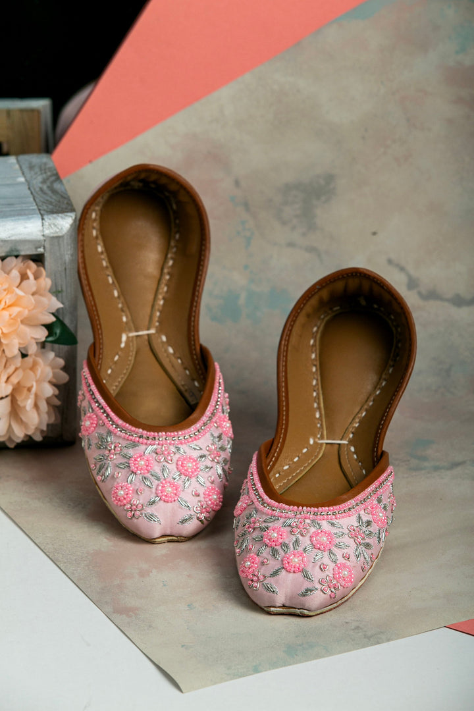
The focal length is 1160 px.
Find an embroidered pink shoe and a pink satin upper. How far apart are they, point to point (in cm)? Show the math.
Embroidered pink shoe: at (150, 358), depth ≈ 71.4 cm
Pink satin upper: at (158, 465), depth ≈ 60.7 cm
Difference in the image plane ≈ 5.7 cm
Depth difference = 71.4 − 60.7 = 10.7 cm
Straight-line distance = √(difference in the image plane² + depth difference²) = √(5.7² + 10.7²) = 12.1 cm
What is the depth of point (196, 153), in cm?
83.1
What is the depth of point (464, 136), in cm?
82.9
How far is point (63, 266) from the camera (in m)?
0.68
